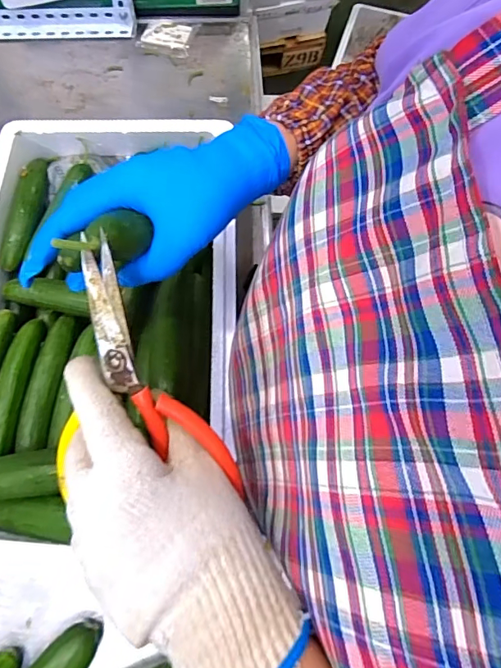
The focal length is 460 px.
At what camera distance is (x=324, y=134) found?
321mm

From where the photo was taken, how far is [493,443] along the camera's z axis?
0.647 ft

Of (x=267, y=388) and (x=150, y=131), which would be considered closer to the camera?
(x=267, y=388)

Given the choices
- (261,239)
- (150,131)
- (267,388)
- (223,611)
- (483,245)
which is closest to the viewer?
(483,245)

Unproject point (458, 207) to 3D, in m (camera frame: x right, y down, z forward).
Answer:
(0.085, -0.057, 0.199)

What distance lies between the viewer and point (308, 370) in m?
0.268

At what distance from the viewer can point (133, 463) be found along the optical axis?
24.7 cm

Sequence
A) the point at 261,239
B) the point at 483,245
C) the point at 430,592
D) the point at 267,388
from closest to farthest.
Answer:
the point at 483,245
the point at 430,592
the point at 267,388
the point at 261,239

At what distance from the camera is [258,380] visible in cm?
32.9

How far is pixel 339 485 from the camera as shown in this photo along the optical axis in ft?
0.789

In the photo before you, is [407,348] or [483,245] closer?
[483,245]

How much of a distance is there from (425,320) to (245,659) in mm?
161

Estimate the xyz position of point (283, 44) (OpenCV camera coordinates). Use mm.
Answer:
(111, -928, 1284)

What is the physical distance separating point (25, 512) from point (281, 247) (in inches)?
11.76

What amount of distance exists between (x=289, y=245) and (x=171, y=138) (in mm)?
270

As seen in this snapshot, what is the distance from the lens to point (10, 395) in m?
0.416

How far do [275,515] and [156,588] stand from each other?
0.084 m

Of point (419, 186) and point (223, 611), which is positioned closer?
point (419, 186)

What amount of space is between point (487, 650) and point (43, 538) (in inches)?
12.38

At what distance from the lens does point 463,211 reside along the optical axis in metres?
0.198

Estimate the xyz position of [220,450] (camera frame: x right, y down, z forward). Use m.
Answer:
(-0.020, 0.055, 0.282)

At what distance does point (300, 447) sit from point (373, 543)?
0.058 metres

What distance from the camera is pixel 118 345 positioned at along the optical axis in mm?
267
